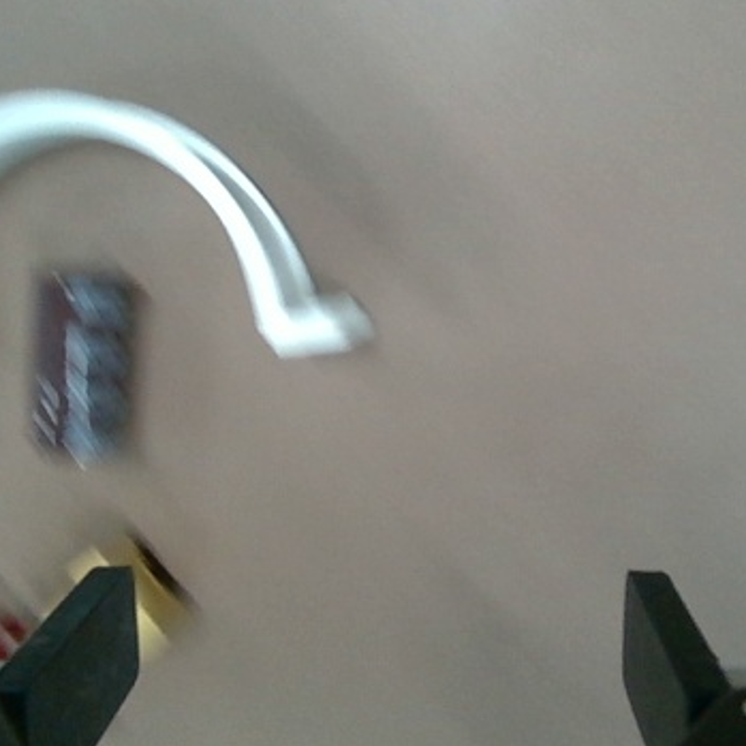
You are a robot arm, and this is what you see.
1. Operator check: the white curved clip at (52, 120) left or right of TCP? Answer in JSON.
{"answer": "left"}
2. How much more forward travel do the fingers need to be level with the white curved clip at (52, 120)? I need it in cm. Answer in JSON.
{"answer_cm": 12.3}
